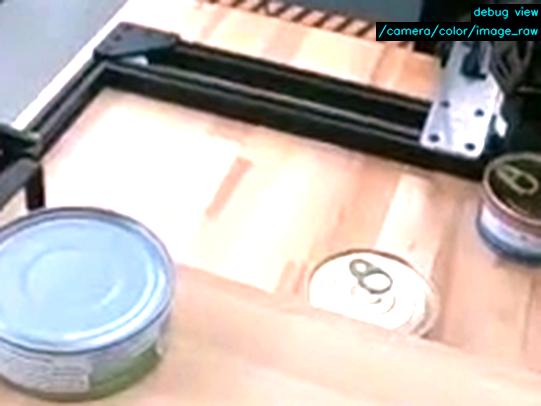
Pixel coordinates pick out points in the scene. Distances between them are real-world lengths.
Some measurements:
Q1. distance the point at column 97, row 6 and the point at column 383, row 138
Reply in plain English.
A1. Roughly 2010 mm in a straight line.

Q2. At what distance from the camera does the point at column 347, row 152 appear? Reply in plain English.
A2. 756 mm, roughly.

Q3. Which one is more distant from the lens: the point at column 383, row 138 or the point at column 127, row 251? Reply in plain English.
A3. The point at column 383, row 138, by depth.

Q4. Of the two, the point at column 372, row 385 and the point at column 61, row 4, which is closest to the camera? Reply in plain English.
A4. Looks like the point at column 372, row 385.

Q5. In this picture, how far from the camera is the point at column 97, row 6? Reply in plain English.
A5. The point at column 97, row 6 sits about 2606 mm away.

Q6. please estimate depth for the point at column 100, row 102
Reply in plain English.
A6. About 778 mm.

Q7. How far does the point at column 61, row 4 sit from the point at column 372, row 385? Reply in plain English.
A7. Approximately 2389 mm.

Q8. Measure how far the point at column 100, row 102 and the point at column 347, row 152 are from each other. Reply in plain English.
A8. Roughly 217 mm in a straight line.

